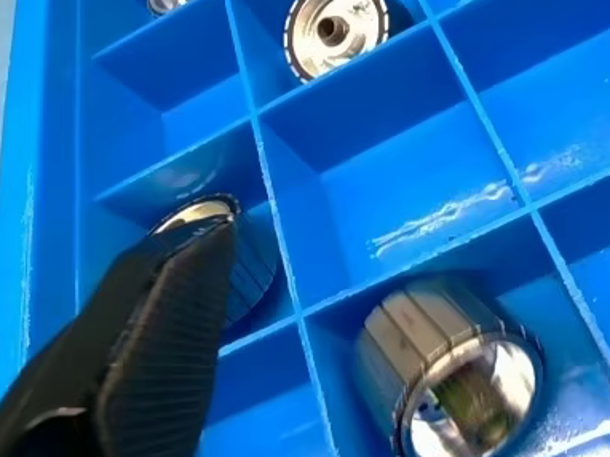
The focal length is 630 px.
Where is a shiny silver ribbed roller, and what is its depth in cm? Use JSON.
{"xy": [451, 374], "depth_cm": 12.2}
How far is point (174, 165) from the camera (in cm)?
16.6
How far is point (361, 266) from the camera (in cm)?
16.6
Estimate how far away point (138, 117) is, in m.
0.204
